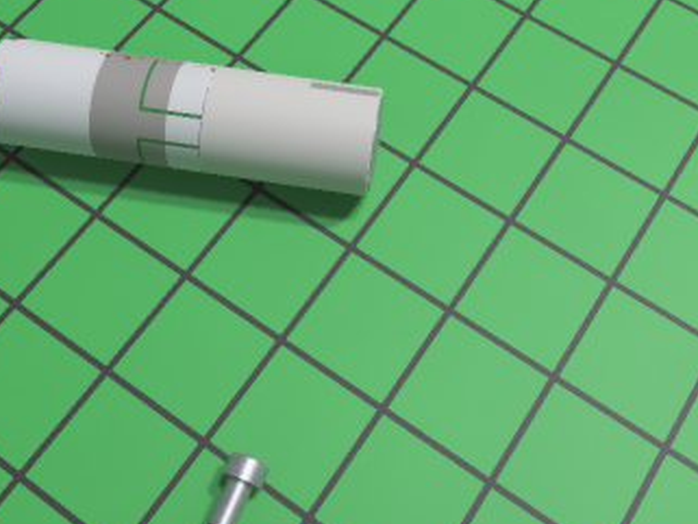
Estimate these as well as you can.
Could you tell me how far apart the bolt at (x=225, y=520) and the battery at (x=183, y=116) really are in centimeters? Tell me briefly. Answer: I get 6.2 cm.
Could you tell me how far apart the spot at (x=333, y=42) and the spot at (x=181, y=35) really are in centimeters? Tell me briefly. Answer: I get 2.9 cm.
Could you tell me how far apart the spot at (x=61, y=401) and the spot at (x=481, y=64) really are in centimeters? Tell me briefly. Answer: I get 9.4 cm.
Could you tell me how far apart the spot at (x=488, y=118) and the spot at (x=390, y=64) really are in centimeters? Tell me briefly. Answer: I get 2.1 cm.
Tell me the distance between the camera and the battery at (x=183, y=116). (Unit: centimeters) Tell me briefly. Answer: The battery at (x=183, y=116) sits about 16.9 cm away.
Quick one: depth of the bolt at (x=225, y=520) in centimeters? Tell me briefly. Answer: It's 15.7 cm away.
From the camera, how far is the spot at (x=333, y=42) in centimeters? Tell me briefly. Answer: 19.5 cm or so.
